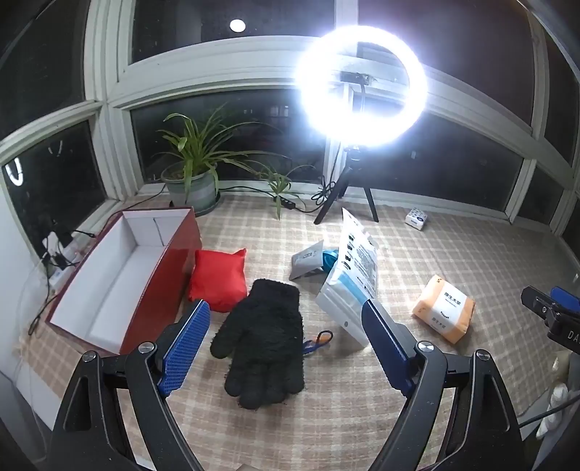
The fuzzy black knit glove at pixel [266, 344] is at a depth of 28.1 centimetres.
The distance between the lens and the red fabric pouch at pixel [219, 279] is 34.2 centimetres.
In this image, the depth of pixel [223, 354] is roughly 25.6 centimetres.
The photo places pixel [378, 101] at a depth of 45.7 centimetres.
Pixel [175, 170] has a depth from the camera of 56.1 centimetres.
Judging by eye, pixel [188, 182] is 41.8 centimetres from the camera.
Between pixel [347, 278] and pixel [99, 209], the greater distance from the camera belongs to pixel [99, 209].
